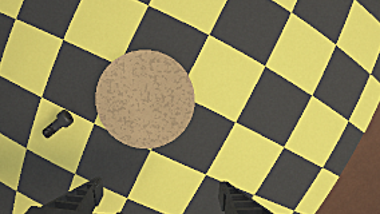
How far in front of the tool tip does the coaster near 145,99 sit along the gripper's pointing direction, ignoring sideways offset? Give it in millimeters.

66 mm

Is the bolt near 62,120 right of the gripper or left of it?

left

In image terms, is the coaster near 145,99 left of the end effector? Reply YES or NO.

YES

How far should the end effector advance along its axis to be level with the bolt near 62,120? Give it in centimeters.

5.2 cm

